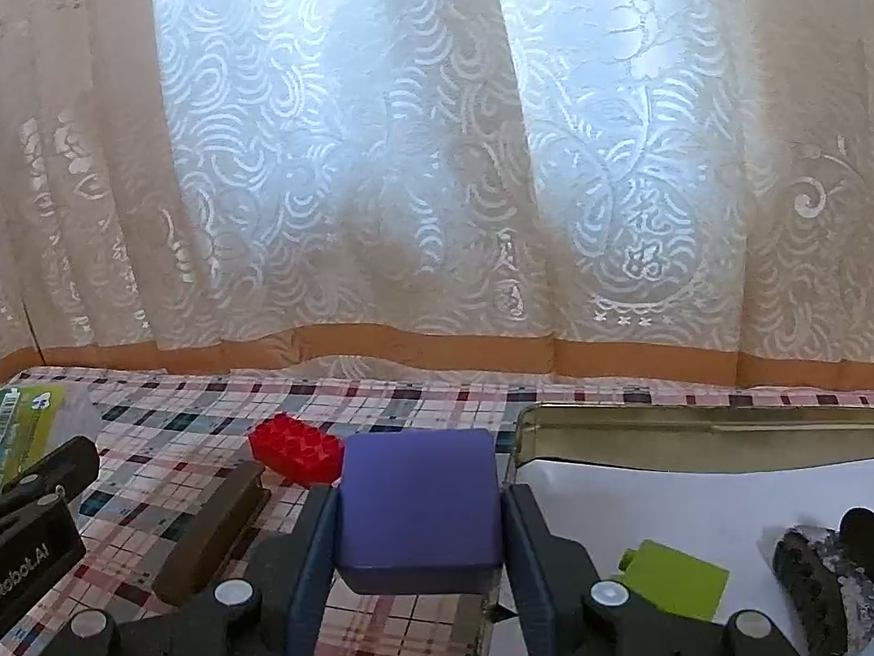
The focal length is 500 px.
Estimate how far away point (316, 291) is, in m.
0.41
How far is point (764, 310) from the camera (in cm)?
30.3
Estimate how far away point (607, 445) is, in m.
0.24
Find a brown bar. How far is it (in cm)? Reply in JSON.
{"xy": [237, 499], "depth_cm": 24.1}
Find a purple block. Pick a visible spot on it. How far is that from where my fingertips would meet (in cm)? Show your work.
Where the fingertips would meet: pixel (421, 506), depth ≈ 12.9 cm
Purple block: pixel (417, 496), depth ≈ 11.5 cm
Forward = object depth - fingertip depth = 11.5 - 12.9 = -1.4 cm
Right of the fingertips ≈ -0.1 cm
Down from the fingertips ≈ -0.7 cm
Straight-line distance = √(forward² + right² + down²) = √((-1.4)² + (-0.1)² + (-0.7)²) = 1.6 cm
